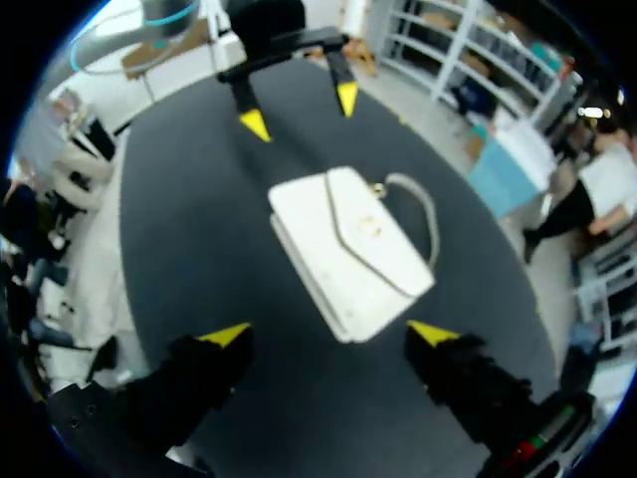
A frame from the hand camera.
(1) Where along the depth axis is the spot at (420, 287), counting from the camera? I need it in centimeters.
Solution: Around 22.7 centimeters.
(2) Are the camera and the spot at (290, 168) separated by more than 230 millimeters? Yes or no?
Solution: Yes.
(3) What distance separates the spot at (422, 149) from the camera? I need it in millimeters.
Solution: Around 406 millimeters.
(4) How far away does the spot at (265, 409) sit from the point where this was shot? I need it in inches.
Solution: Around 7.8 inches.
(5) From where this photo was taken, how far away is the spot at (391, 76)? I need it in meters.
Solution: Around 2.181 meters.
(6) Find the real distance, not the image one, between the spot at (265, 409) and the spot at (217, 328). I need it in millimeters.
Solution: Around 121 millimeters.
